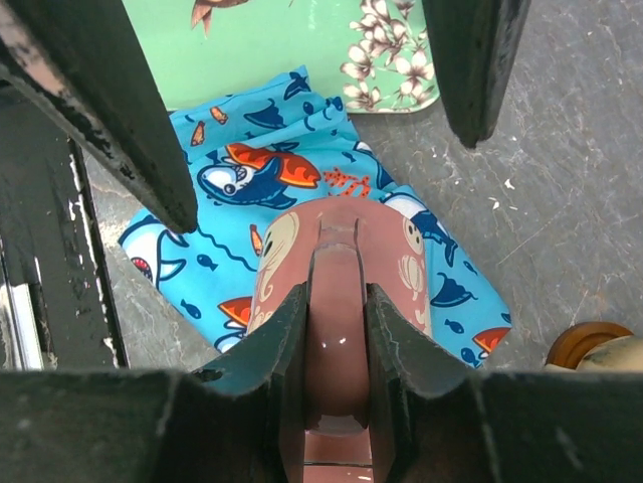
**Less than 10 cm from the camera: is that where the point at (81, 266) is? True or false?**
False

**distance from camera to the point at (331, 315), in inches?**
4.9 in

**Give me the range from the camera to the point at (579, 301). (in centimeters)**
38.4 cm

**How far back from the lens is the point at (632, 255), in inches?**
15.7 in

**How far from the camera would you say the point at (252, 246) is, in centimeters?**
31.8 cm

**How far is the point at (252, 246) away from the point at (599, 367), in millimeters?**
275 mm

